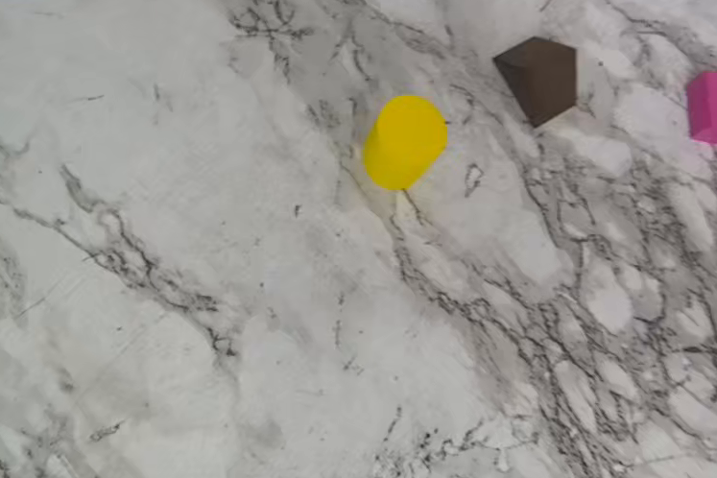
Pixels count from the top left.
(1) With image x growing to the right, if the target is the yellow cylinder at pixel (403,144) and the gripper is at the brown block at pixel (537,68), is the error (target x minus gripper x) negative or positive?
Solution: negative
(2) From the camera's view, the space between the brown block at pixel (537,68) and the yellow cylinder at pixel (403,144) lies on which side of the yellow cylinder at pixel (403,144), left or right?
Solution: right
